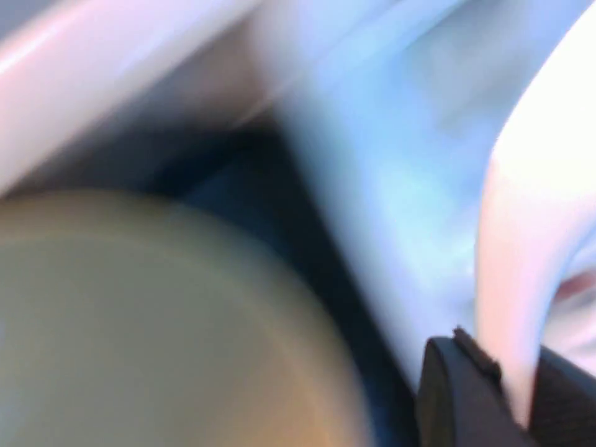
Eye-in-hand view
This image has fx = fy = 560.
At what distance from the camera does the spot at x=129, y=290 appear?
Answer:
23.8 centimetres
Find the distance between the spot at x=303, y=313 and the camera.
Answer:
28.0 centimetres
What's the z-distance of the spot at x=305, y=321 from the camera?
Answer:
27.9 centimetres
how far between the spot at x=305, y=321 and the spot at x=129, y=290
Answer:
8.9 centimetres
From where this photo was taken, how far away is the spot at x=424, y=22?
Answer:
26.7 centimetres
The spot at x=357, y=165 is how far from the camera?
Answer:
24.9 centimetres
